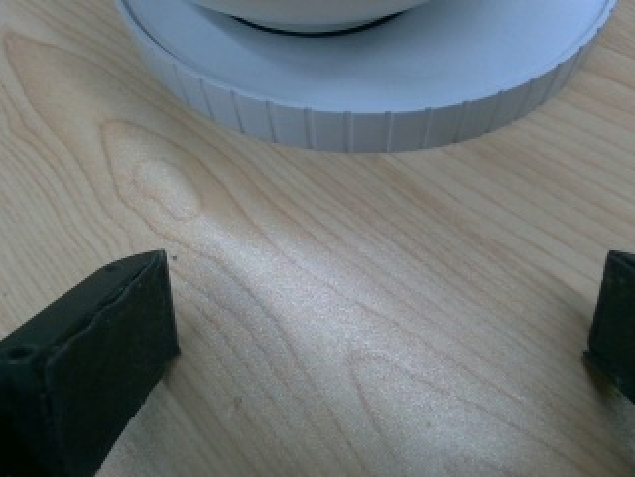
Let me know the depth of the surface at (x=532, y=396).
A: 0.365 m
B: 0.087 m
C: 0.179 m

B

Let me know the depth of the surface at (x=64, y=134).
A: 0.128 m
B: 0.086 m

A

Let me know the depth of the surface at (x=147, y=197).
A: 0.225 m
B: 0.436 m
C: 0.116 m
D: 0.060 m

C

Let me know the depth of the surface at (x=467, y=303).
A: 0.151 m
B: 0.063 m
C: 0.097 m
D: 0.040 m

C

